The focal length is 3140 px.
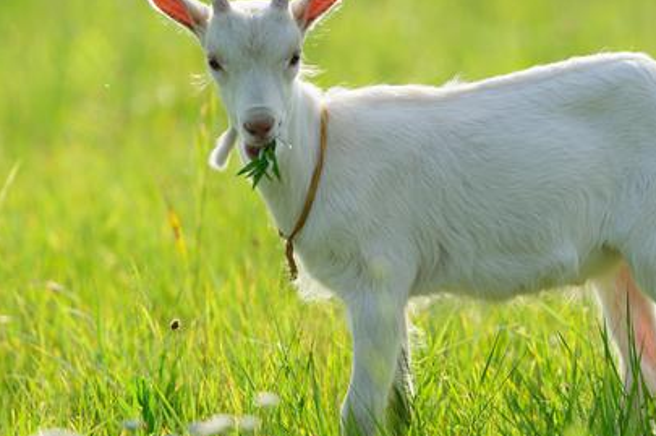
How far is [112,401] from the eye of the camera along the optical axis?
32.2ft

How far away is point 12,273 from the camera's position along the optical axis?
13.2m

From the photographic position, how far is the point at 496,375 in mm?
9658

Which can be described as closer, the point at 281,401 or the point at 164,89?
the point at 281,401

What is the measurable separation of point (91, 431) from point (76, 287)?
138 inches

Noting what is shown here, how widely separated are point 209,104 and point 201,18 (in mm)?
2641

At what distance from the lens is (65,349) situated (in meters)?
11.1

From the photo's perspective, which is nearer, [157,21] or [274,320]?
[274,320]

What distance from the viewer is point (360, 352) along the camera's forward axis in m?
9.14

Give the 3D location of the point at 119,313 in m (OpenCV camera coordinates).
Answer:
(-0.76, 0.35, 11.45)

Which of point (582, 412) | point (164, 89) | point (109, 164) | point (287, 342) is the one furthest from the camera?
point (164, 89)

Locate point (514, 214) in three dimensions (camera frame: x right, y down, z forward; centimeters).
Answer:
(57, -1, 957)

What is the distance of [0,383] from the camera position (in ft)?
35.7

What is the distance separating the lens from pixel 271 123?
8.64 metres

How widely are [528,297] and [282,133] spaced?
140 cm

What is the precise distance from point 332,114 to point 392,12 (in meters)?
15.0

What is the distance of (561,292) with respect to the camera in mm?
10247

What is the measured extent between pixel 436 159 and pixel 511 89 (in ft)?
1.24

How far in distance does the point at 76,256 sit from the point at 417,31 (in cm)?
996

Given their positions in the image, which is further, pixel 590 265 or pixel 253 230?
pixel 253 230

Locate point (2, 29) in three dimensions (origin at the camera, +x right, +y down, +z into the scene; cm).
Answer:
(-240, -139, 2323)

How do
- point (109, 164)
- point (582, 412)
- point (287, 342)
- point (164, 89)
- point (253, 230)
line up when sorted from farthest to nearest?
point (164, 89) > point (109, 164) > point (253, 230) > point (287, 342) > point (582, 412)

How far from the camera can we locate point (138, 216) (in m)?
14.7
